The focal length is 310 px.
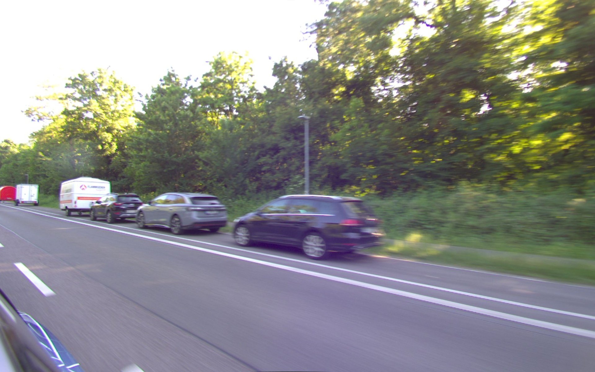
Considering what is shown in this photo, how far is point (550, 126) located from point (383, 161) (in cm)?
746

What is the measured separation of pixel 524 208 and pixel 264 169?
48.7ft

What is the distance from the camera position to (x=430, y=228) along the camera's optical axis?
1221 cm

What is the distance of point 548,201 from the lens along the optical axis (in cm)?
1041

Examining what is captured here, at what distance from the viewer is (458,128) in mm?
15932

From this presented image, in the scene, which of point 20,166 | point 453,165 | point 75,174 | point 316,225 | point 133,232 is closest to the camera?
point 316,225

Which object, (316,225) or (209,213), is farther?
(209,213)

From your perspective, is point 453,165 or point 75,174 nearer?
point 453,165

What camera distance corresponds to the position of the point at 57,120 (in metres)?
43.7

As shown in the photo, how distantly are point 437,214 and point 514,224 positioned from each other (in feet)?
7.88

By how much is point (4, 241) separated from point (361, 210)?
34.8 ft

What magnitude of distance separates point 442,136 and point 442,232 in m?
6.78

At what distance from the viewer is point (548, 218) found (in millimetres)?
9979

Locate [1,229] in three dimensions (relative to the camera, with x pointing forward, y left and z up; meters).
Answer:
(12.61, 11.90, -1.77)

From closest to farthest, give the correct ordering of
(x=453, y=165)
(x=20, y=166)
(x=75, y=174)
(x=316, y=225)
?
(x=316, y=225) → (x=453, y=165) → (x=75, y=174) → (x=20, y=166)

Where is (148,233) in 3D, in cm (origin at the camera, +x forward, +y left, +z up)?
(1176, 550, -180)

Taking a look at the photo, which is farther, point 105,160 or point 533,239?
point 105,160

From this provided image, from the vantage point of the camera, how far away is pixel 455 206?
11676 mm

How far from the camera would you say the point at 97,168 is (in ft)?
134

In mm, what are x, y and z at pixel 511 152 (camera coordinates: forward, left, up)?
(15311, -10815, 1538)

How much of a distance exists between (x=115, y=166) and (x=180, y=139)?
21.5 metres

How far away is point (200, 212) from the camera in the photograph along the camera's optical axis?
11.0 meters

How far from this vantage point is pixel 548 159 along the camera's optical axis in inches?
567
